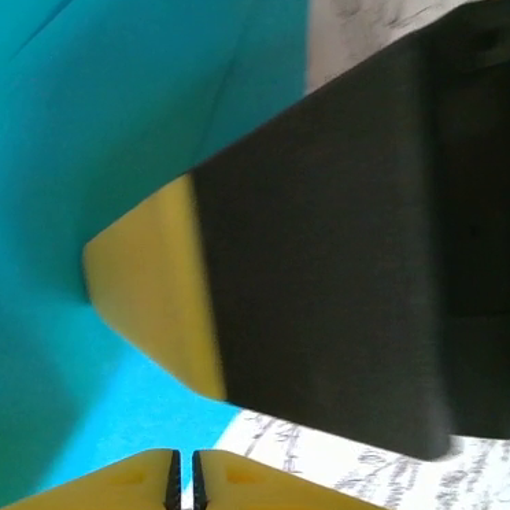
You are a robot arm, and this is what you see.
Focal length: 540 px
How far from the camera would you say the teal-blue paper located at column 147, row 76 is? (in cm) around 11.8 cm
To get my fingers lined up with the teal-blue paper located at column 147, row 76, which way and how far do I move sideways? (in cm) left by 0.9 cm
